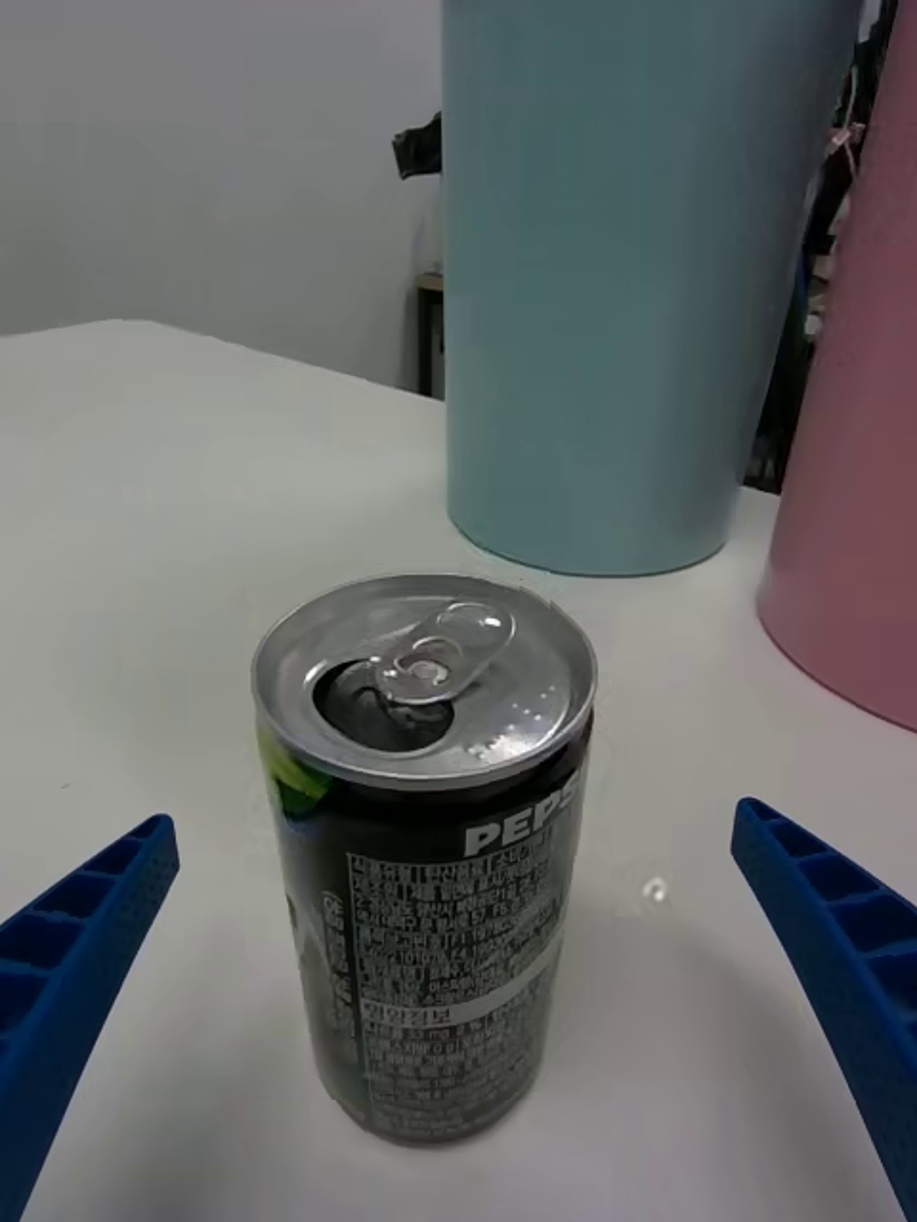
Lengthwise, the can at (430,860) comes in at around 11.3 cm.
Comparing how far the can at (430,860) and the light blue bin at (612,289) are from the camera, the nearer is the can.
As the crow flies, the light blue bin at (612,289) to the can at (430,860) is 24.2 cm.
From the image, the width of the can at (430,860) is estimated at 4.7 cm.
